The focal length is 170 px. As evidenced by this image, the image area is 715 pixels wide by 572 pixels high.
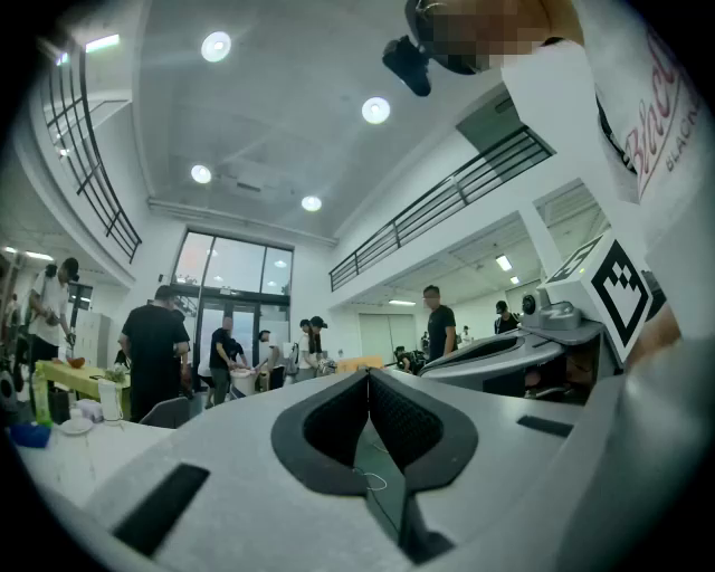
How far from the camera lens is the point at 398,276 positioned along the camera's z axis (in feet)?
11.401

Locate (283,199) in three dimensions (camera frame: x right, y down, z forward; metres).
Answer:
(-2.335, -2.554, 4.375)

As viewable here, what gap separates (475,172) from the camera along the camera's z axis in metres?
2.283

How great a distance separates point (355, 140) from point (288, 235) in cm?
358.8

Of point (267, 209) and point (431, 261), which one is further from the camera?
point (267, 209)

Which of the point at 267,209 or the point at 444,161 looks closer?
the point at 444,161

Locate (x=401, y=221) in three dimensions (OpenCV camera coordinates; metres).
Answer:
(0.846, -1.411, 3.507)

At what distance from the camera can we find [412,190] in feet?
11.255

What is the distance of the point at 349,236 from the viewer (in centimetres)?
527.2

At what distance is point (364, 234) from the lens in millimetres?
4587

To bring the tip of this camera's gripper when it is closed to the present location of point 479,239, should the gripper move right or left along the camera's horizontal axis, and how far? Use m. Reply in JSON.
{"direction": "right", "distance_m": 2.109}

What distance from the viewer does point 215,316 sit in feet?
12.085

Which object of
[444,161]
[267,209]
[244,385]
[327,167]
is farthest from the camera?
[267,209]

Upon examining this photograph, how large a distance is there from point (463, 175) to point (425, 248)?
155.0cm

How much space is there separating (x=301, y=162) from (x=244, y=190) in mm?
1884

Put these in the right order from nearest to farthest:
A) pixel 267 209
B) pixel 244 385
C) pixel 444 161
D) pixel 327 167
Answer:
pixel 244 385 → pixel 444 161 → pixel 327 167 → pixel 267 209

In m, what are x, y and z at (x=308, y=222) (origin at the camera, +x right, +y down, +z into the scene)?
(-1.813, -2.137, 5.344)

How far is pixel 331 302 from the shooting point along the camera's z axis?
17.031 feet

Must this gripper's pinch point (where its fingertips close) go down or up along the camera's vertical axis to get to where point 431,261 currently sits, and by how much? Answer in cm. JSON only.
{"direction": "up", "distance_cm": 55.0}

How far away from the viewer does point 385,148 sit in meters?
3.320

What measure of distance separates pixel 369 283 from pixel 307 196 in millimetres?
3114

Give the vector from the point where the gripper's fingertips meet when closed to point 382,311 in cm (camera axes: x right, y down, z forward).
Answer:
(76.9, 92.6, 643.3)

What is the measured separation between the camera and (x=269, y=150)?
3.038m

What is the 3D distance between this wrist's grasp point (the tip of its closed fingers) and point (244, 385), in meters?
3.257

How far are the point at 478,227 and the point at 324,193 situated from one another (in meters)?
4.032

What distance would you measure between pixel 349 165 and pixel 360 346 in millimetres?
5351

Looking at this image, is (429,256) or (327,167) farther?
(327,167)
